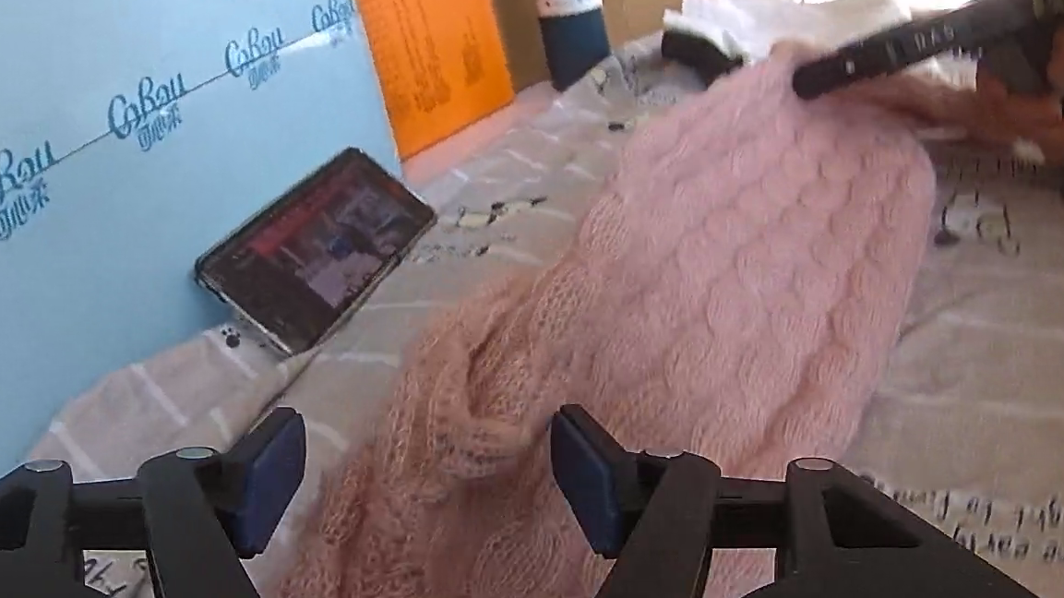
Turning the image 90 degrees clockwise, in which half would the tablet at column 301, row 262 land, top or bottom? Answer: Top.
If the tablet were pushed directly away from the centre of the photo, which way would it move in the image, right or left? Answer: Left.
